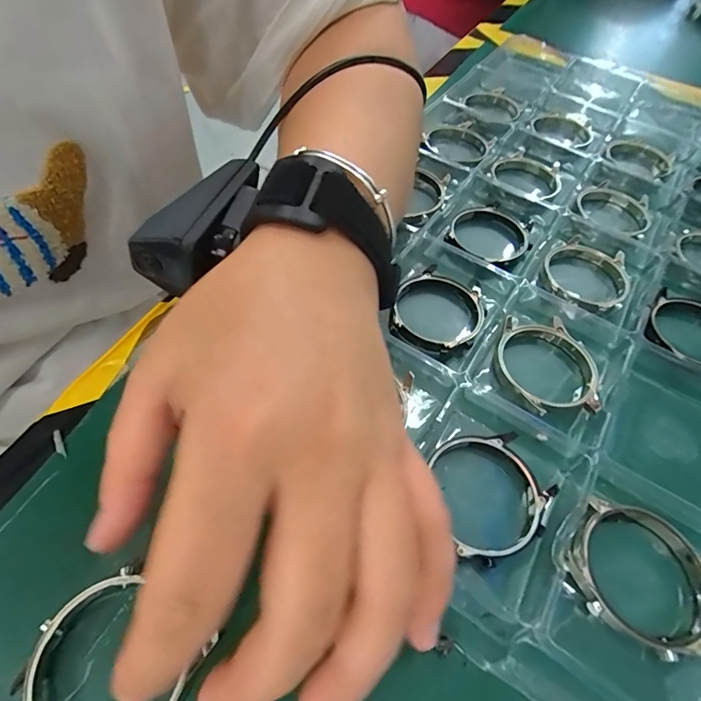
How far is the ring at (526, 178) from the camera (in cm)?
28.7
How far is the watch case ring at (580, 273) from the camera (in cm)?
23.8
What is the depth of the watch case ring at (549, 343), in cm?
20.3
